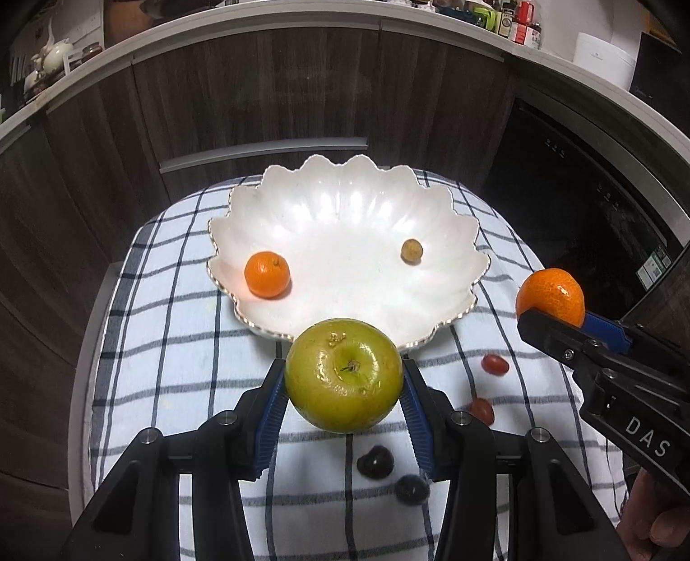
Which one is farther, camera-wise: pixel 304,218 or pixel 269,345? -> pixel 304,218
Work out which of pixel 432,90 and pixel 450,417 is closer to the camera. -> pixel 450,417
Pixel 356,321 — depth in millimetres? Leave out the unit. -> 110
